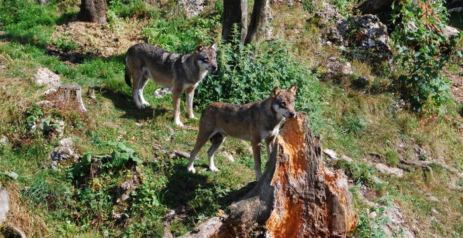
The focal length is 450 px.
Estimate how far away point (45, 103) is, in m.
8.664
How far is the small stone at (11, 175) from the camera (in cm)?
703.5
